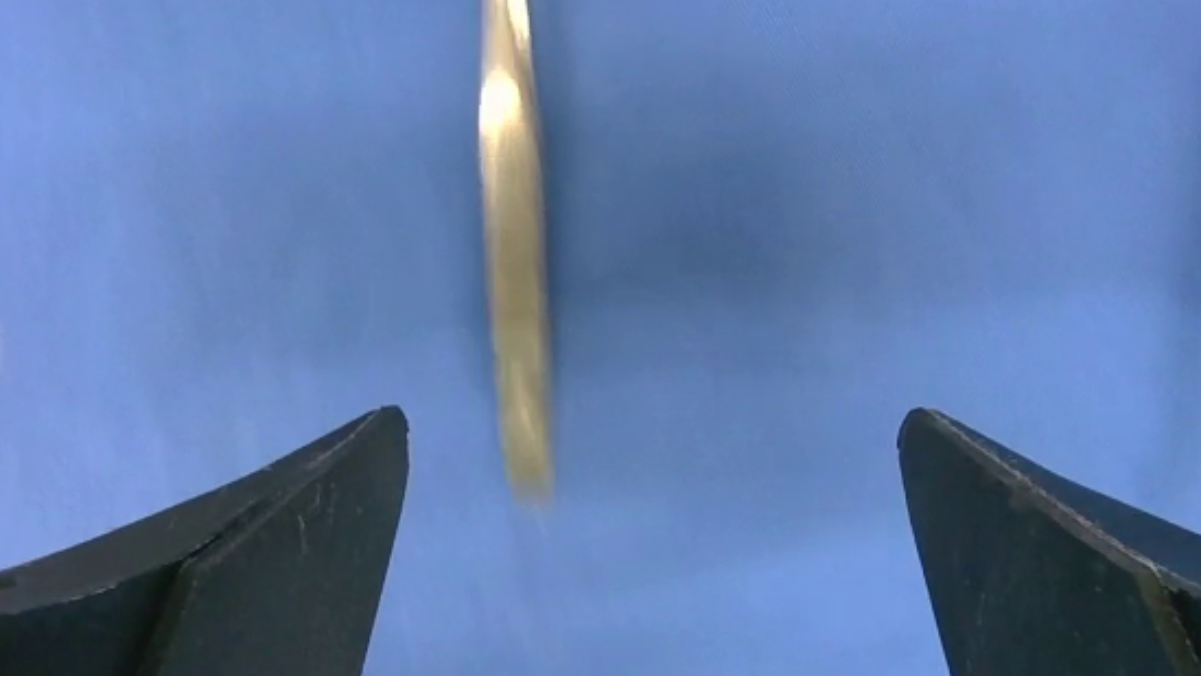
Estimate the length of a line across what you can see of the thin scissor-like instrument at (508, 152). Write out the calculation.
Physical span ≈ 1.2 cm
Edges: (479, 154), (538, 150)
Span in pixels = √((538 − 479)² + (154 − 150)²) = 59 px
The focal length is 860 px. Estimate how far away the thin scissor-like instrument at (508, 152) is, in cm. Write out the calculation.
Distance from the camera = focal length × physical span ÷ span in pixels = 860 × 1.2 ÷ 59 = 17.5 cm
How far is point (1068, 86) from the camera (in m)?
0.168
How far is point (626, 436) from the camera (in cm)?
19.3
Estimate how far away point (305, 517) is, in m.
0.107
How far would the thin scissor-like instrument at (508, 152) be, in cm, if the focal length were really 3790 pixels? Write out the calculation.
Distance from the camera = focal length × physical span ÷ span in pixels = 3790 × 1.2 ÷ 59 = 77.1 cm
